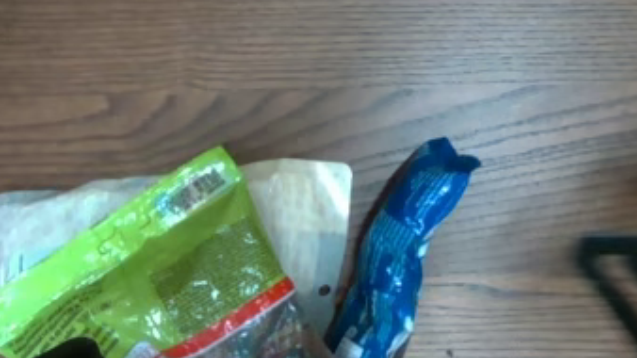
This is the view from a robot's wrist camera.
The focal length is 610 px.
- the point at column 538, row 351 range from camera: 15 in
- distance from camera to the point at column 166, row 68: 16 in
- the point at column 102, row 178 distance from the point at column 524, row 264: 11 in
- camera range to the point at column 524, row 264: 15 in
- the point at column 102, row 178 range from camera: 16 in
